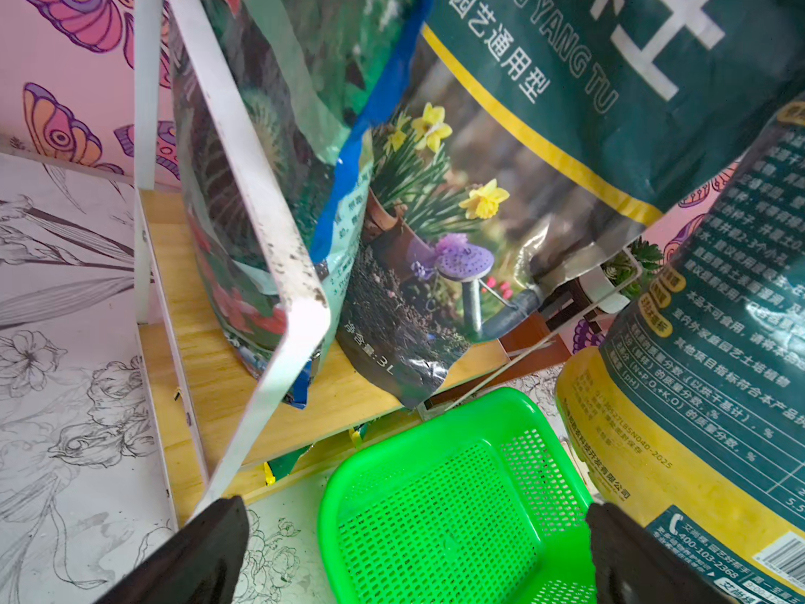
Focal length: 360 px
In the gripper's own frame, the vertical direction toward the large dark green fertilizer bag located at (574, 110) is up.
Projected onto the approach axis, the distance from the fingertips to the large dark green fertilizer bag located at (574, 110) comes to 0.118 m.
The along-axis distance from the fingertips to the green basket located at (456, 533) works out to 0.238 m.
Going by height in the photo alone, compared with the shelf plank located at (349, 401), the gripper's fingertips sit lower.
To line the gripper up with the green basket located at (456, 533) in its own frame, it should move 0.052 m to the right and 0.361 m down.
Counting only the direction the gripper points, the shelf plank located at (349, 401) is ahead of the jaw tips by 0.142 m.
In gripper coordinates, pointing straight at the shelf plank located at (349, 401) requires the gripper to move down.
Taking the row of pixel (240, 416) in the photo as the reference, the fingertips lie below it.
